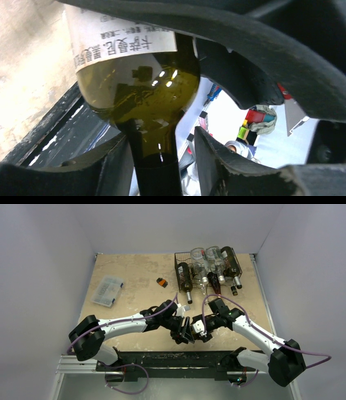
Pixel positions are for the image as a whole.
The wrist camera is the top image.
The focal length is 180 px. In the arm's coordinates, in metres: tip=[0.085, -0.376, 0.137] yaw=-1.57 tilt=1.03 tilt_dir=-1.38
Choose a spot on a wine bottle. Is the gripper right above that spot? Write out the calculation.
Wine bottle: pixel (138, 93)
Going straight down, the gripper lands at: (71, 81)
Gap right in the image ≈ -0.033 m, ignoring height (the point only appears right of the landing spot because of the viewpoint)
Gap up in the image ≈ 0.060 m, ignoring height (the point only appears below the landing spot because of the viewpoint)
Image right, in the arm's axes = (cos(yaw), sin(yaw)) = (cos(-1.57), sin(-1.57)) = (0.001, -1.000)
Image up, in the arm's axes = (-sin(yaw), cos(yaw)) = (1.000, 0.001)
Move = gap right × image right + gap up × image up = -0.033 × (0.001, -1.000) + 0.060 × (1.000, 0.001) = (0.060, 0.033) m
New position = tip + move = (0.085, -0.376) + (0.060, 0.033) = (0.145, -0.343) m
Length of the move = √(0.060² + 0.033²) = 0.068 m
Lined up (within 0.02 m)? 0.068 ≥ 0.02, so no
